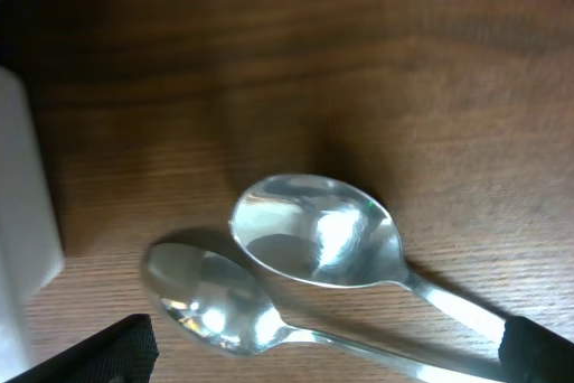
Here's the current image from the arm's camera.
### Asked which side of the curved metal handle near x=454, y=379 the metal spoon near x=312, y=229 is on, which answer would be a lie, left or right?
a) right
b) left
a) right

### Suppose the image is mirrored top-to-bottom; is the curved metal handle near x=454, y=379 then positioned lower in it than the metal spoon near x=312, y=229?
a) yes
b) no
b) no

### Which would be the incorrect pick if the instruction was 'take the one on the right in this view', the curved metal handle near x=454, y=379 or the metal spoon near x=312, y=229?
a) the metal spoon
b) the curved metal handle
a) the metal spoon

